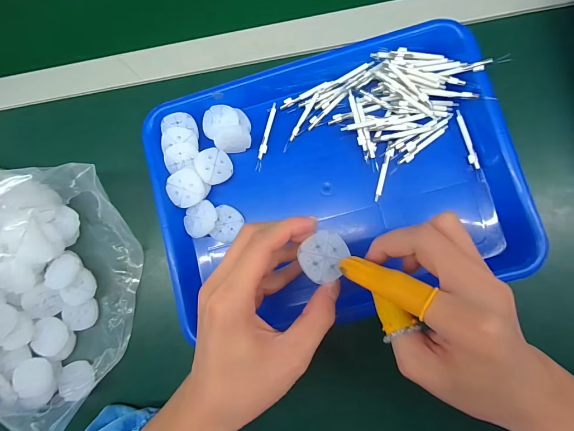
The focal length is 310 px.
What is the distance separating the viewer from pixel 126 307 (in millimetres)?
324

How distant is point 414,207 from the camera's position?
0.305 meters

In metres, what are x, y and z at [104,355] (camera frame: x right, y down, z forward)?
(-0.183, 0.141, 0.315)

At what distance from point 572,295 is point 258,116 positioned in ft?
1.140

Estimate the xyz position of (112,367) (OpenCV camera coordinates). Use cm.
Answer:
(-17.7, 15.4, 31.9)

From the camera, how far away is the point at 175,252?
11.90 inches

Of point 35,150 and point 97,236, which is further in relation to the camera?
point 35,150

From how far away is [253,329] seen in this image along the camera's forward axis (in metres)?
0.195

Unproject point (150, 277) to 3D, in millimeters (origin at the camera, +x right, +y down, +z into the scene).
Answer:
(-147, 67, 338)

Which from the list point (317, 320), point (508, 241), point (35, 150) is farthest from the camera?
point (35, 150)

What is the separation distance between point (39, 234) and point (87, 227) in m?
0.042

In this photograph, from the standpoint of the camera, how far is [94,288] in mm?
326

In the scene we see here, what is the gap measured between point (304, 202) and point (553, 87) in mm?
267

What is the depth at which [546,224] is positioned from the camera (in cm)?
29.1

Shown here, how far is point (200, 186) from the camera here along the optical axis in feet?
0.996

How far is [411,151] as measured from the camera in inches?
11.96

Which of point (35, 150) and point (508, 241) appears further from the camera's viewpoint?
point (35, 150)

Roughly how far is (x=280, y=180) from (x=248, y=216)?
1.92 inches

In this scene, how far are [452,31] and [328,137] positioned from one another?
0.486 ft

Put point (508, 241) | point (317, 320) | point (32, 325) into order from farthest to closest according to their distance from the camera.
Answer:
1. point (32, 325)
2. point (508, 241)
3. point (317, 320)

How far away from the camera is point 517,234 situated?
28.0 cm

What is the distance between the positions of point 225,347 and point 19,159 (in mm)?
368

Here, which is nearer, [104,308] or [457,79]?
[457,79]
